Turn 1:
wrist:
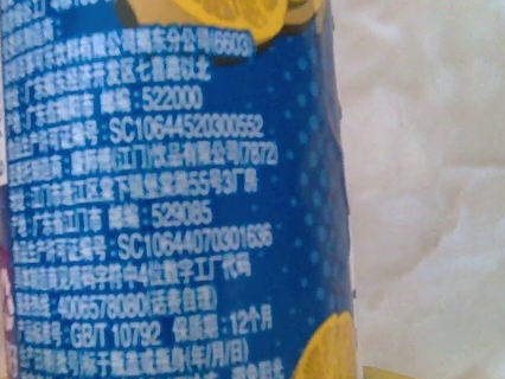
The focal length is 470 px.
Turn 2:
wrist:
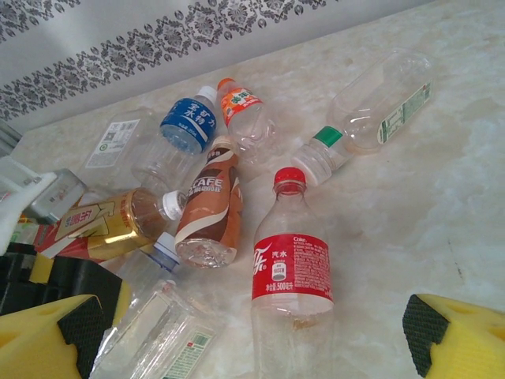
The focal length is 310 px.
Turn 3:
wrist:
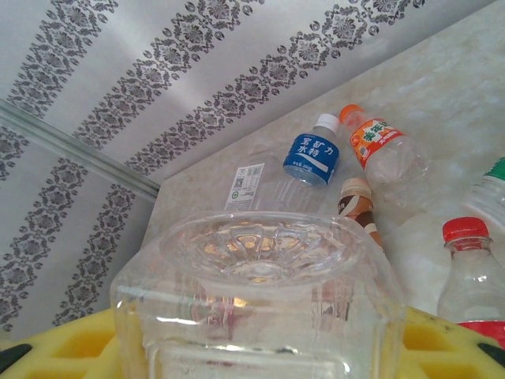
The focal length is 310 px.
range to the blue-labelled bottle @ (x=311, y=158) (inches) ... 14.9
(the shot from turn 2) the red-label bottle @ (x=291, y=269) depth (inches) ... 8.6
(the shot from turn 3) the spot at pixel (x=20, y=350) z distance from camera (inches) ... 2.4
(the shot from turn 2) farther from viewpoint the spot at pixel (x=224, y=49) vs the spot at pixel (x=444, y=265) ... spot at pixel (x=224, y=49)
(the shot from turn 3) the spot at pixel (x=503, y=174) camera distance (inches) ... 9.1
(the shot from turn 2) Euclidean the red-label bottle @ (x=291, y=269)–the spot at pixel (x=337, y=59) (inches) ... 13.1
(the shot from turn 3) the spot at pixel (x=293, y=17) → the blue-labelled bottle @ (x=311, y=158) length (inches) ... 8.3
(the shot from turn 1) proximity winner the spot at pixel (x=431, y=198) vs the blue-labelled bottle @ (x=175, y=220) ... blue-labelled bottle @ (x=175, y=220)
